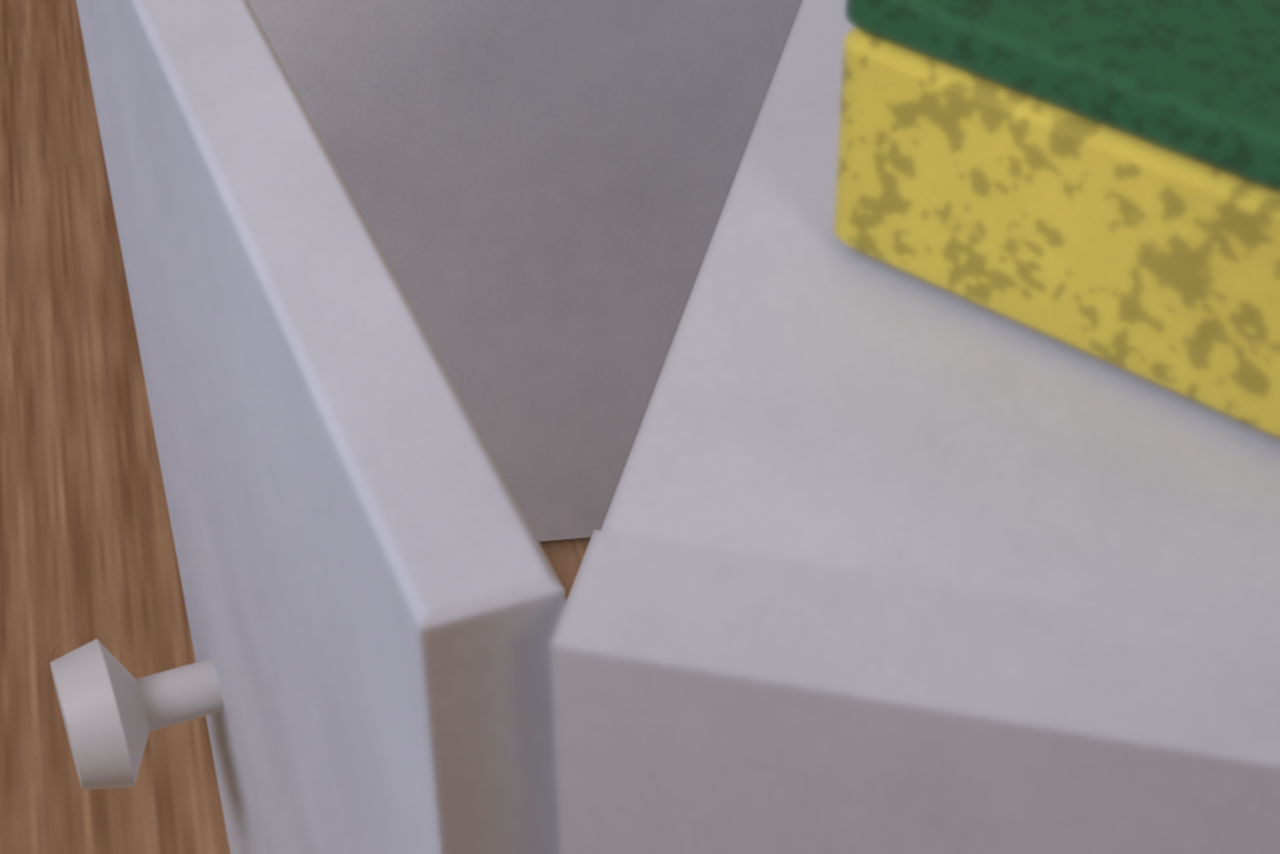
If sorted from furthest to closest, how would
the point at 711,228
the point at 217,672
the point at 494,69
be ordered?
the point at 711,228 > the point at 494,69 > the point at 217,672

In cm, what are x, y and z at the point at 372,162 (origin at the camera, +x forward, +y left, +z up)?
(61.0, 7.0, 6.9)

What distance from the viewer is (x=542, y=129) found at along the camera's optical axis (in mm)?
609

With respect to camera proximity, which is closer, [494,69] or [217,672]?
[217,672]

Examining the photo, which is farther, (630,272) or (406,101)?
(630,272)

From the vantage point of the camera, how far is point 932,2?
23.1cm

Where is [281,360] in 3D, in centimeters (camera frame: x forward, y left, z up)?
(25.4, 3.9, 0.7)

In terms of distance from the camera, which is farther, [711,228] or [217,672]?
[711,228]

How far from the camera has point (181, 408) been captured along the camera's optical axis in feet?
1.217

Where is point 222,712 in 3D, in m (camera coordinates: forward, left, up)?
(0.436, 0.078, -0.053)

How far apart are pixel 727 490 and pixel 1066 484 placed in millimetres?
33

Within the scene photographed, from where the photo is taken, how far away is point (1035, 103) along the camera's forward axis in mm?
229

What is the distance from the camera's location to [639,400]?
0.671 m

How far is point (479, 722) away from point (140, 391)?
0.561m

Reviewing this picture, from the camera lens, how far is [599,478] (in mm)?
687

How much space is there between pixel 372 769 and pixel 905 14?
10.3 centimetres

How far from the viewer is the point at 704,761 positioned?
8.41 inches

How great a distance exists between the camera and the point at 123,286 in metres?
0.808

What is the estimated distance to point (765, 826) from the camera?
0.217m

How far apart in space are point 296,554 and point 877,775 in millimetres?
97

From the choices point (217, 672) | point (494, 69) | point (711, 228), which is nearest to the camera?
point (217, 672)

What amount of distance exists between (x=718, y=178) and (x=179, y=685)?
0.252m
